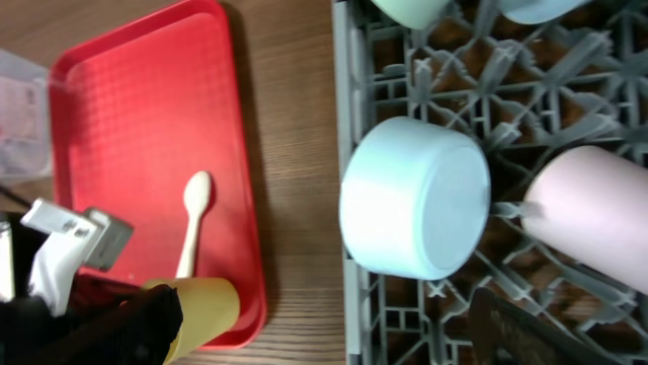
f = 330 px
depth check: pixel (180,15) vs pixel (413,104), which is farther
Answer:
pixel (180,15)
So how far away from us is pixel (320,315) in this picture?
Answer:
13.4 inches
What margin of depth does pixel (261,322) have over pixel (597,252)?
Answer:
5.4 inches
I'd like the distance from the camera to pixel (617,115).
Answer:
10.0 inches
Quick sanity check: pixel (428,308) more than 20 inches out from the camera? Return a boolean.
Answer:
false
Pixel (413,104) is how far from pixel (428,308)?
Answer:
7.4 inches
